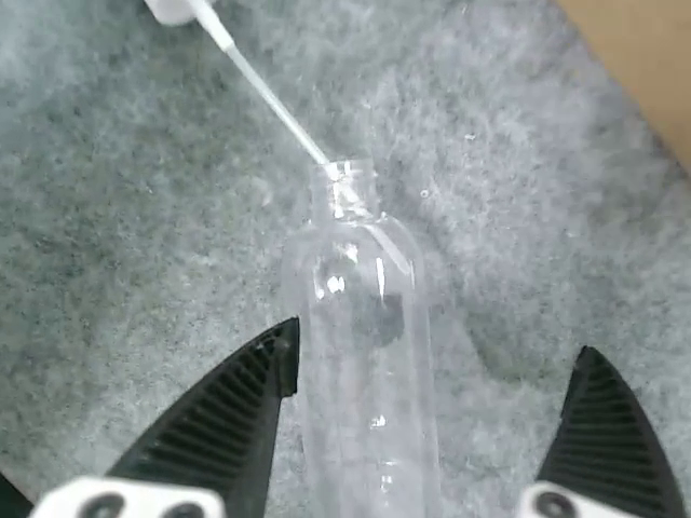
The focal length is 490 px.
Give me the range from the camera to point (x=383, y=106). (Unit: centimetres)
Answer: 15.2 centimetres
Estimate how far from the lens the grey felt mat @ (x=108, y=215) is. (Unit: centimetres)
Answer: 15.7 centimetres
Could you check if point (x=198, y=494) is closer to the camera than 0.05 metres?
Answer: No
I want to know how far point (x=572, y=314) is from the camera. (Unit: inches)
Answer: 6.6 inches
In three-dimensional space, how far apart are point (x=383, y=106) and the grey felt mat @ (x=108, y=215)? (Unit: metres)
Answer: 0.094 metres
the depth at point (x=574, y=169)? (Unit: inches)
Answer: 6.2 inches
